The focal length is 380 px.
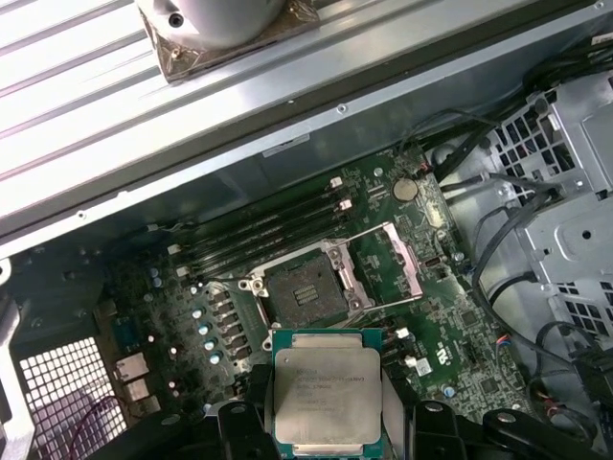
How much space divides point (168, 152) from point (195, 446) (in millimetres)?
133

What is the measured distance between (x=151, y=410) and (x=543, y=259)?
1.023 feet

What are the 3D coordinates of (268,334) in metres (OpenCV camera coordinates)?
(-0.030, 0.086, 0.325)

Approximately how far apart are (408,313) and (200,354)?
0.182 m

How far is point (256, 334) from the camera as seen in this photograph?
1.070 ft

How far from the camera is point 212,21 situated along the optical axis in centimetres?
32.4

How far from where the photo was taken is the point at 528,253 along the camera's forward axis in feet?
0.838

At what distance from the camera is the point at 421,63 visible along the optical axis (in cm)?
18.6

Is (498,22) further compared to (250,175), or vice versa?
(250,175)

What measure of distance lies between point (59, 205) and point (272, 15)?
26.3 centimetres

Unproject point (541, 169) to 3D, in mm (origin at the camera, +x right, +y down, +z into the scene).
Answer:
(183, -50, 290)

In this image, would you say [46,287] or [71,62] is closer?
[46,287]

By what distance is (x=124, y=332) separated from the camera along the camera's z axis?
0.322 m

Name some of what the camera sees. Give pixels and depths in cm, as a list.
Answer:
- thin locking lever (392,303): 32.5 cm
- cpu cover (403,259): 32.3 cm

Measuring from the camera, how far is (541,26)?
0.604 feet

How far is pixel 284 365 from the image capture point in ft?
0.502

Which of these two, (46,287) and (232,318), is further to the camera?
(232,318)

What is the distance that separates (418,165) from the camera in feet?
1.093
